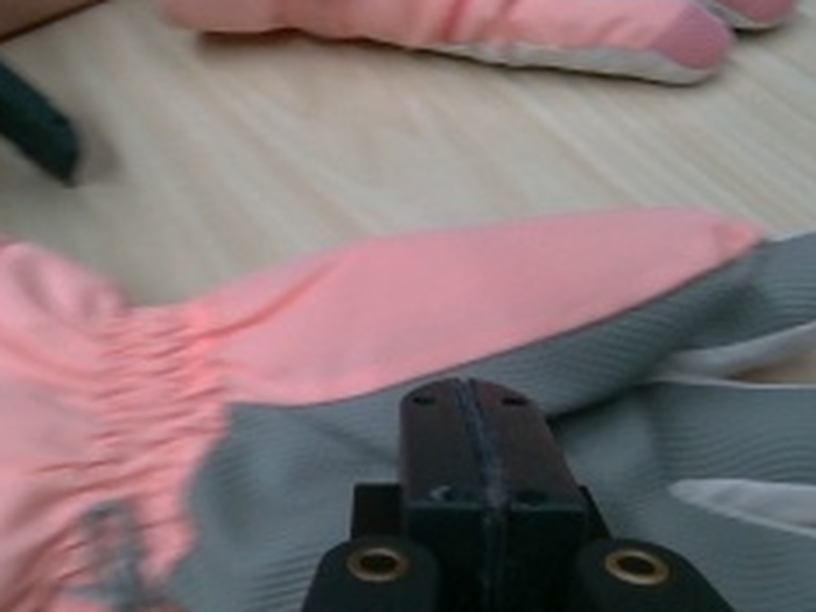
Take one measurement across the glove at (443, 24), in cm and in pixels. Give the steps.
True size ≈ 19.5 cm
Endpoints: (173, 24), (779, 24)
Apparent size = 779 - 173 = 606 px
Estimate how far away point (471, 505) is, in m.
0.076
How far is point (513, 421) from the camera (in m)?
0.095
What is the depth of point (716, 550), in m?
0.134
